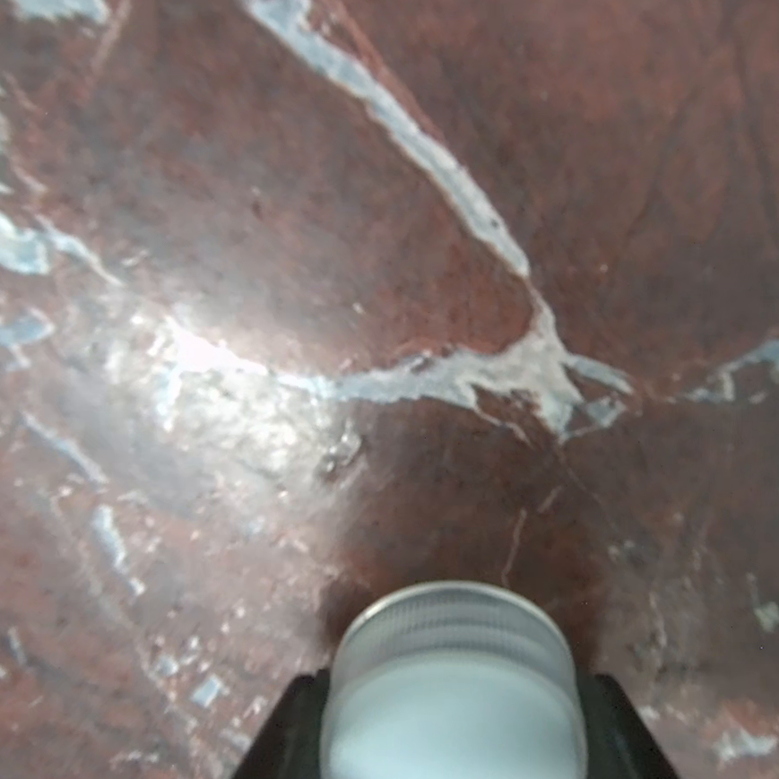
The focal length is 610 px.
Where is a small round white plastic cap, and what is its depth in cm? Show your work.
Position in the image: (451, 718)
Edges: (324, 727), (583, 727)
Span in pixels = 583 − 324 = 259 px
Actual span ≈ 3.6 cm
Depth = focal length × actual span ÷ span in pixels = 610 × 3.6 ÷ 259 = 8.5 cm
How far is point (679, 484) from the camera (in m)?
0.087
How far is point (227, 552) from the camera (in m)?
0.095
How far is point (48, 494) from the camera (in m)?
0.093
